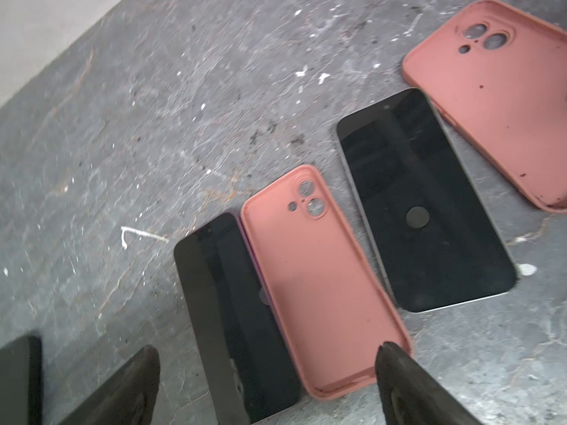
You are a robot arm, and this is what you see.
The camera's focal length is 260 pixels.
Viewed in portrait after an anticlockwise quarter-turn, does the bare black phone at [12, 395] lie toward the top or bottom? bottom
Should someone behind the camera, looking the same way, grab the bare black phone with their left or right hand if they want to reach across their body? right
